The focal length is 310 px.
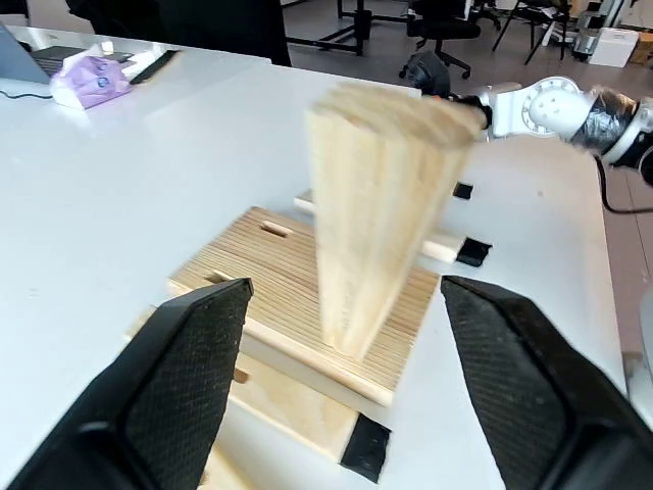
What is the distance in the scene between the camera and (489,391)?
7.1 centimetres

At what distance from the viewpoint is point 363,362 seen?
0.246m

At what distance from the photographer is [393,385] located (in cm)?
23.6

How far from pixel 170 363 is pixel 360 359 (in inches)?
7.99

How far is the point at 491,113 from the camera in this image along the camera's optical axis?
361 millimetres

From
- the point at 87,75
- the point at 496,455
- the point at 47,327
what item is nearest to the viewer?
the point at 496,455

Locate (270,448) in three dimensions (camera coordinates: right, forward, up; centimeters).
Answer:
(-4.7, 22.0, -13.0)

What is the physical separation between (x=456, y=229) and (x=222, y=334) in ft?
1.177

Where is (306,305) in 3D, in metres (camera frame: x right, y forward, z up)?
(-0.028, 0.278, -0.036)

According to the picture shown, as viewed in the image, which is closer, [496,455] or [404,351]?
[496,455]

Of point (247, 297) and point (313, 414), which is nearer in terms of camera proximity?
point (247, 297)

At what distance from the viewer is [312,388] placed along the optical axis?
0.253 m

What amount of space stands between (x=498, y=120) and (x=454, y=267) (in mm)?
178

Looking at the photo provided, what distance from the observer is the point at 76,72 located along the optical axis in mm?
603

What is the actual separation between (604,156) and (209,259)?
1.387ft

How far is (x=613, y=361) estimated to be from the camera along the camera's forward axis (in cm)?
26.6

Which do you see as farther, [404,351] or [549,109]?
[549,109]

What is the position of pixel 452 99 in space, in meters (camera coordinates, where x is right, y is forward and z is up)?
(0.131, 0.355, 0.190)

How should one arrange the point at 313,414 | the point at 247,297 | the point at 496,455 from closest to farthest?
1. the point at 496,455
2. the point at 247,297
3. the point at 313,414

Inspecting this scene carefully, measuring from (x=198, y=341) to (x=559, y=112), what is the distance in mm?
403

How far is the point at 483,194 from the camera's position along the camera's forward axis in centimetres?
43.5

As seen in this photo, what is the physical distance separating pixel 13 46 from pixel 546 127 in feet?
3.286

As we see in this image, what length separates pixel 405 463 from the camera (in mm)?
216
